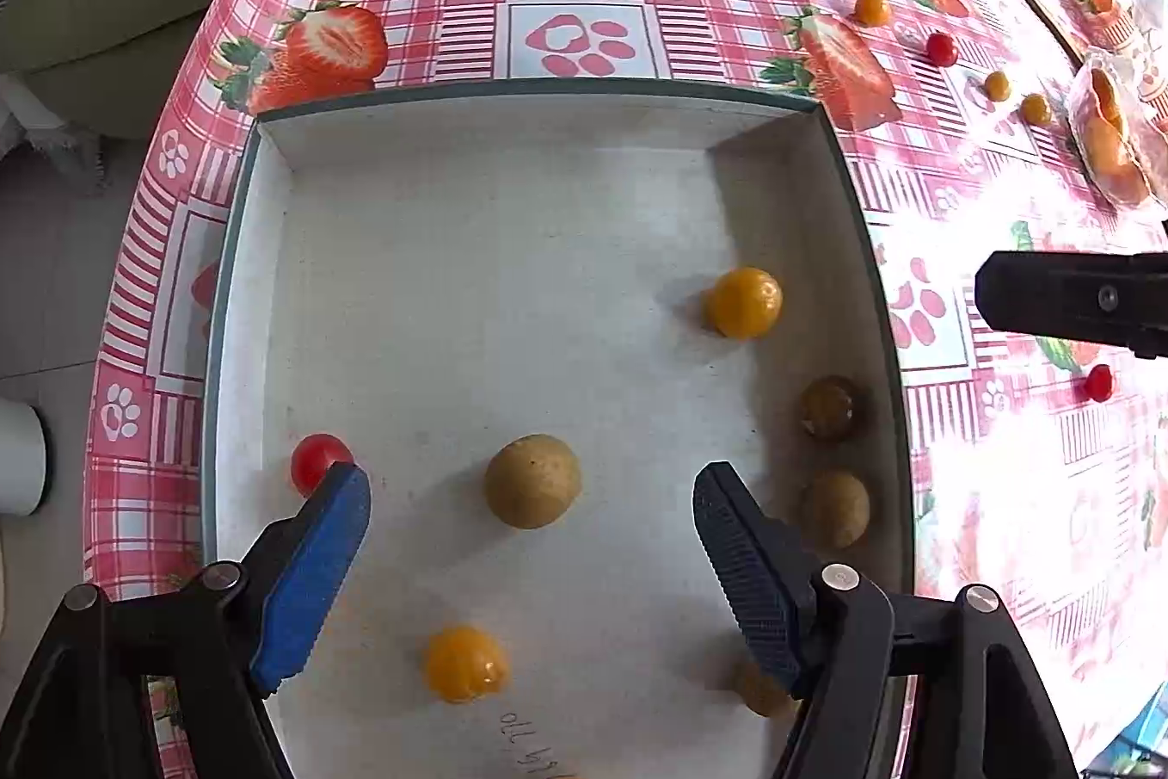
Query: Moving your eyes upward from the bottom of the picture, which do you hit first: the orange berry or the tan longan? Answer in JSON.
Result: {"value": "the tan longan"}
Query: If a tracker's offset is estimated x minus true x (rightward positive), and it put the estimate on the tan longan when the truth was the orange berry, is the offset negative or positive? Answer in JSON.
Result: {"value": "negative"}
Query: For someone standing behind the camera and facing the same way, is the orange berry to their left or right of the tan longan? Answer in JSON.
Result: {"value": "right"}
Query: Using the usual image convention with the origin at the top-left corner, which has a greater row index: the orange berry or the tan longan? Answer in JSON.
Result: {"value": "the tan longan"}
